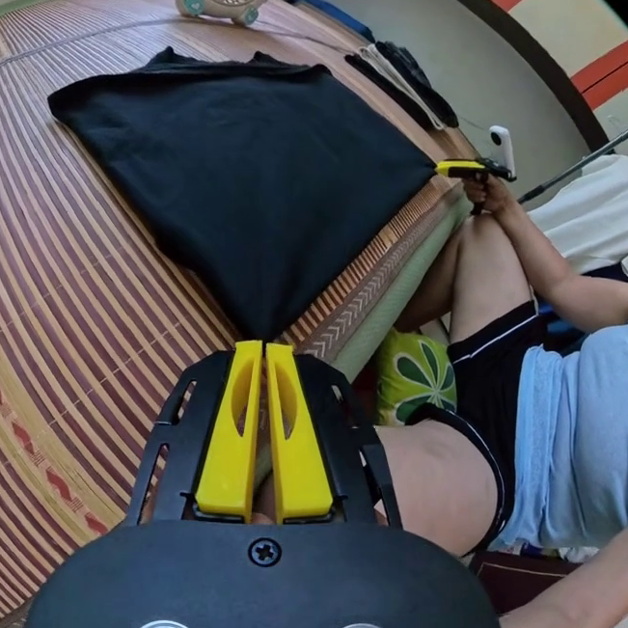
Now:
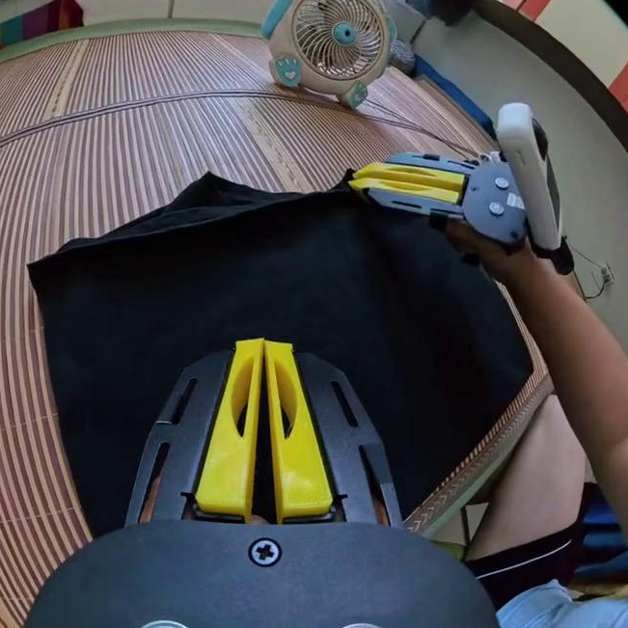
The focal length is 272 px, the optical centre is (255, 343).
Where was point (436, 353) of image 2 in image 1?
[359, 150]
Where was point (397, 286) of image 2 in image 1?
[318, 113]
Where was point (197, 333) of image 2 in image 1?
[203, 121]
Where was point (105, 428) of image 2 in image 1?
[158, 170]
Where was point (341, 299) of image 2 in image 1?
[285, 113]
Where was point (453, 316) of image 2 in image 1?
[364, 134]
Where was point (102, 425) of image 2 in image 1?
[155, 168]
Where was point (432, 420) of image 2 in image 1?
[374, 185]
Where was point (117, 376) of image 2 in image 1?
[157, 142]
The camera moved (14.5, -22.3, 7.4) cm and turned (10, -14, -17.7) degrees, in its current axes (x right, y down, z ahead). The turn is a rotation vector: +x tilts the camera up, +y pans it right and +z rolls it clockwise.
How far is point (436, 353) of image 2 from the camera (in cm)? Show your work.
Match in image 1: (359, 150)
Lens distortion: too large to triangulate
Depth by eye ≈ 33.6 cm
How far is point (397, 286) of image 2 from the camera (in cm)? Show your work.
Match in image 1: (318, 113)
Lens distortion: too large to triangulate
Depth by eye ≈ 34.6 cm
